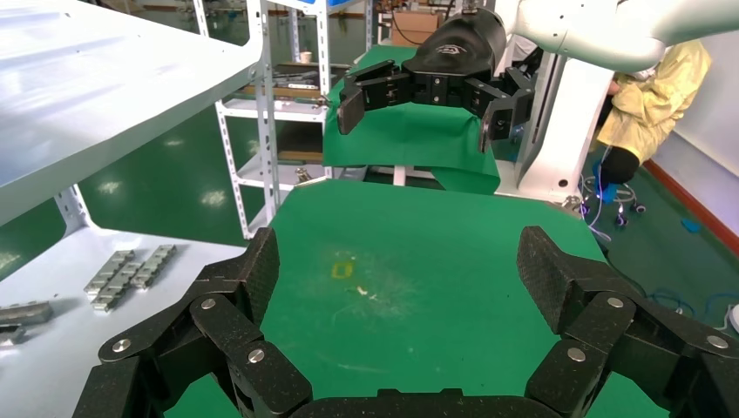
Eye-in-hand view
| depth at the spot at pixel (x=316, y=244) | 24.4 in. |
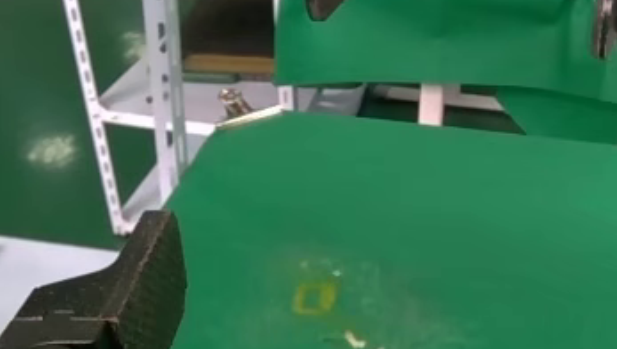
| depth at the spot at pixel (x=367, y=207) | 26.3 in. |
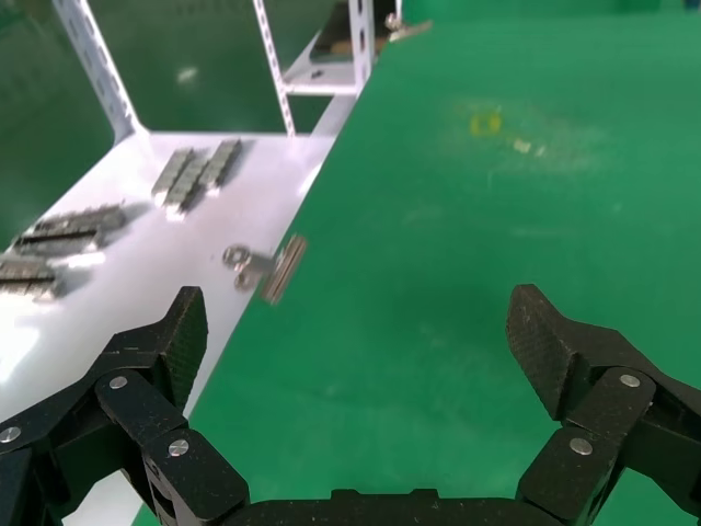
| depth at the spot at pixel (x=69, y=279) | 21.4 in. |
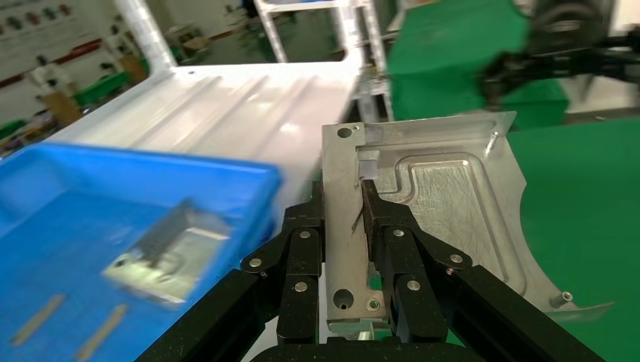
| depth at the spot at pixel (x=155, y=142) | 28.4 in. |
